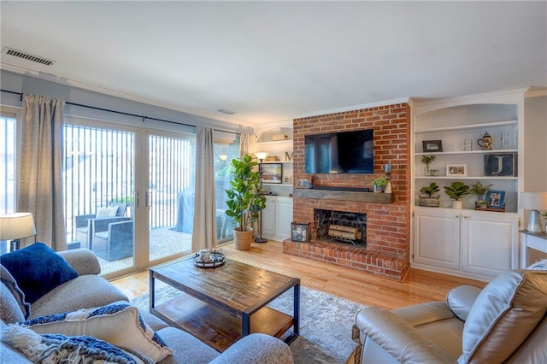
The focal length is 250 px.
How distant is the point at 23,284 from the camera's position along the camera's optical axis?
5.38ft

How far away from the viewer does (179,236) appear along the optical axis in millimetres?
4098

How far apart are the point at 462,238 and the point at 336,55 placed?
290 centimetres

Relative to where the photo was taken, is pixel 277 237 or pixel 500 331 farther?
pixel 277 237

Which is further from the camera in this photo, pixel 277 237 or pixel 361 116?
pixel 277 237

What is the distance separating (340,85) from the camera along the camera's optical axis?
290 cm

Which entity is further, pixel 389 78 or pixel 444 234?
pixel 444 234

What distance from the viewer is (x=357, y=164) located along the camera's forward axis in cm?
375

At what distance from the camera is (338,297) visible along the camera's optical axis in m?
2.76

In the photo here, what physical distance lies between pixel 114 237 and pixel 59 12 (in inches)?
101

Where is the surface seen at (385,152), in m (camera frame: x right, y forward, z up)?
(1.59, 3.58, 0.42)

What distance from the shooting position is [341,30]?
1795mm

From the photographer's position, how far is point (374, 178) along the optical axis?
3721mm

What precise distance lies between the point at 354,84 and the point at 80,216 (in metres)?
3.55

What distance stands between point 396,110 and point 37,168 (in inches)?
167

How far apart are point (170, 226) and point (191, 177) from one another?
84 centimetres

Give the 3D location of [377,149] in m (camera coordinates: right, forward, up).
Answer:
(1.49, 3.63, 0.47)

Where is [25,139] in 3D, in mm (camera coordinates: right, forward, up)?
(-2432, 2471, 414)

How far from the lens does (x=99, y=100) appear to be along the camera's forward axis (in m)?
3.04

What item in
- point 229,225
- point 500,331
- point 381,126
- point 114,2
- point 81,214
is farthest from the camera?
point 229,225

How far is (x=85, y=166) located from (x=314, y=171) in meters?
3.13

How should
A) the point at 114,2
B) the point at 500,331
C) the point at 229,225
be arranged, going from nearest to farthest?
1. the point at 500,331
2. the point at 114,2
3. the point at 229,225

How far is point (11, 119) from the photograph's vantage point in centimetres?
249
